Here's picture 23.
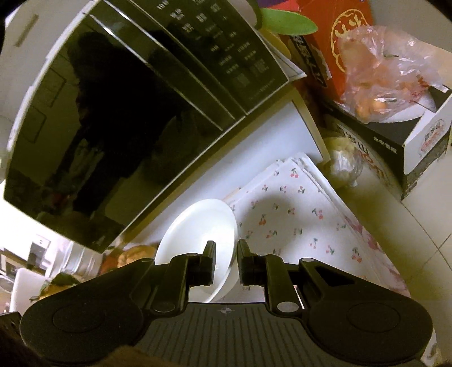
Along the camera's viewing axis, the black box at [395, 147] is 11.8 inches out.
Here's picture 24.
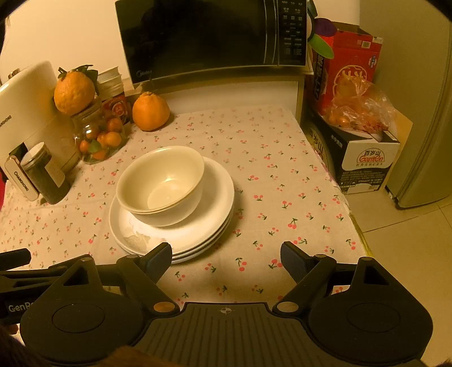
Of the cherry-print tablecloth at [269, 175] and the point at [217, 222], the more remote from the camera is the cherry-print tablecloth at [269, 175].
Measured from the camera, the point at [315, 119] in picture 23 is 22.5 inches away.
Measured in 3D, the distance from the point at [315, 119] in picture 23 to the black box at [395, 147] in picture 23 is 12.2 inches.
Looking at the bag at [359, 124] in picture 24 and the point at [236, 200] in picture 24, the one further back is the bag at [359, 124] in picture 24.
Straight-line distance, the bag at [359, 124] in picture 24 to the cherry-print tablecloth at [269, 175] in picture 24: 17.2 inches.
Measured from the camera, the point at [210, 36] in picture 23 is 7.0 inches away.
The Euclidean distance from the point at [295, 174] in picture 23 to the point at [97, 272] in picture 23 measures 16.8 inches.
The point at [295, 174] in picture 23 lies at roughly 12.2 inches from the camera.
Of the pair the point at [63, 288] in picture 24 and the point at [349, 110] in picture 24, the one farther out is the point at [349, 110] in picture 24.
